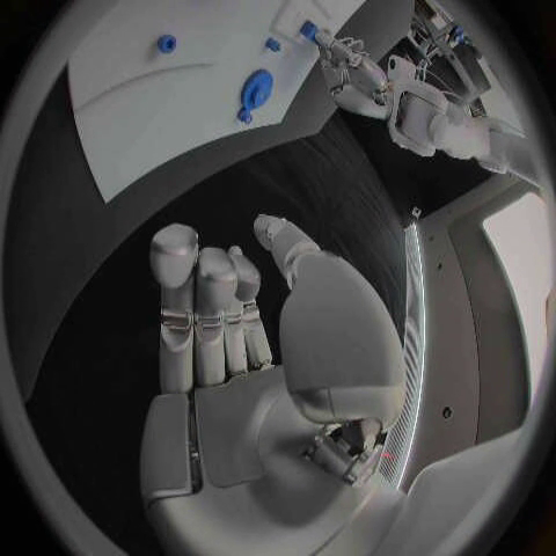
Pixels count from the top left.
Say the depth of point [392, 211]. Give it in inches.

79.8 inches.

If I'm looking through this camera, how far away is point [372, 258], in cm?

124.4 centimeters.

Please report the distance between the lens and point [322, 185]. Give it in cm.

105.8 centimeters.

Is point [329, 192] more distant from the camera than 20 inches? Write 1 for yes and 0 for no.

1

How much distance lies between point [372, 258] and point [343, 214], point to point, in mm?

451 millimeters.

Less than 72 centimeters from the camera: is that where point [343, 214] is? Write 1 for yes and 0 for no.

0

